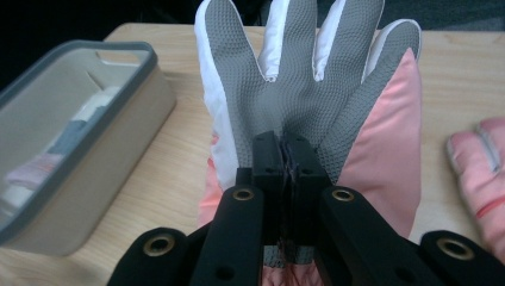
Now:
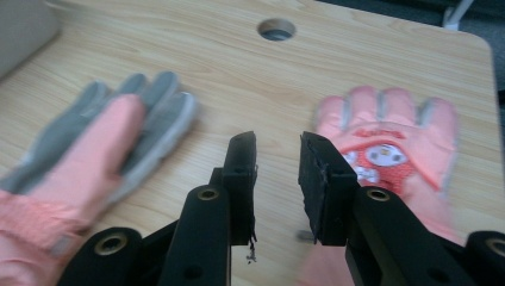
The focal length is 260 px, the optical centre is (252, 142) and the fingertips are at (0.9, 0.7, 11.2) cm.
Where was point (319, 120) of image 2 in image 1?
[460, 162]
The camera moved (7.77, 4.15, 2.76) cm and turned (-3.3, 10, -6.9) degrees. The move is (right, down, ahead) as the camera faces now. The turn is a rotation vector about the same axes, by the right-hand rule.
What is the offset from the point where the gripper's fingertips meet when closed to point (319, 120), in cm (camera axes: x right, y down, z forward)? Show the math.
Match in image 1: (460, 162)
Lens distortion: small
Corrected for the turn = (460, 162) rotated by (3.3, -10, 6.9) degrees = (391, 165)
Shift in x = 391 − 319 = 72 px
Pixels from centre = 391 − 252 = 139 px
Depth = (focal length × move right − pixels from centre × move ahead) / shift = (260 × 7.77 − 139 × 2.76) / 72 = (2020.2 − 383.64) / 72 = 1636.56 / 72 = 22.7 cm
Right of the camera = (x − centre x) × depth / focal length = (319 − 252) × 22.7 / 260 = 5.8 cm
Down from the camera = (y − centre y) × depth / focal length = (120 − 142) × 22.7 / 260 = -1.9 cm
Offset = (right, down, depth) − fingertips = (5.8, -1.9, 22.7) − (0.9, 0.7, 11.2) = (4.9, -2.6, 11.5) cm
Would closing now pinch that exact spot? no
